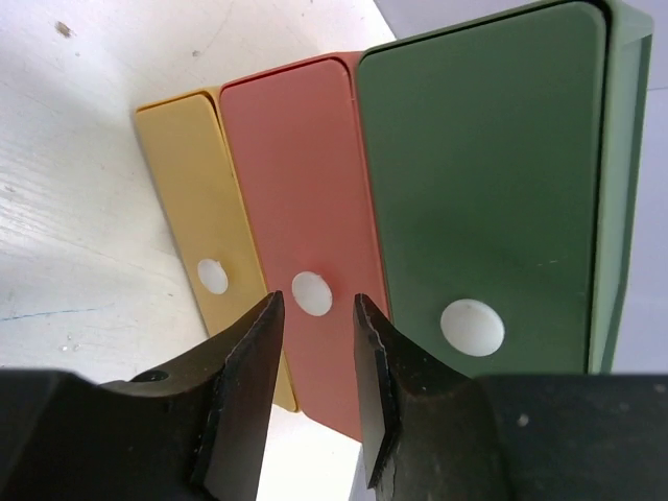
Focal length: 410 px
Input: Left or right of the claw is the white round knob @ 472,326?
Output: Right.
